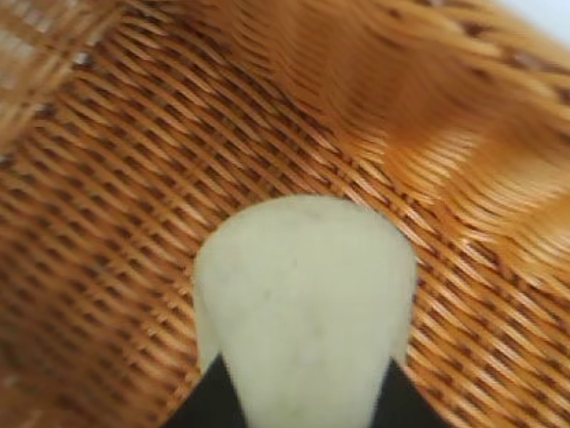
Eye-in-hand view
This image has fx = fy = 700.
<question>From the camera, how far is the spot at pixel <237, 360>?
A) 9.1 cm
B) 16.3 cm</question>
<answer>A) 9.1 cm</answer>
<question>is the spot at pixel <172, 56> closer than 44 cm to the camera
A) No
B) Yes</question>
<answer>B) Yes</answer>
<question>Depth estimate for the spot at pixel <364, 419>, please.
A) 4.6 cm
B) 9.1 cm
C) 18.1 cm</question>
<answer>B) 9.1 cm</answer>
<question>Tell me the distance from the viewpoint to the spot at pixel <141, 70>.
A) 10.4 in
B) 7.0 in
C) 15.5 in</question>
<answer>A) 10.4 in</answer>
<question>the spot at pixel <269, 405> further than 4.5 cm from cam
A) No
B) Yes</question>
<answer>B) Yes</answer>
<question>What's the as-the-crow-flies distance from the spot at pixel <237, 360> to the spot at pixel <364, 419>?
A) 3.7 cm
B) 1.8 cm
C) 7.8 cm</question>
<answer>B) 1.8 cm</answer>
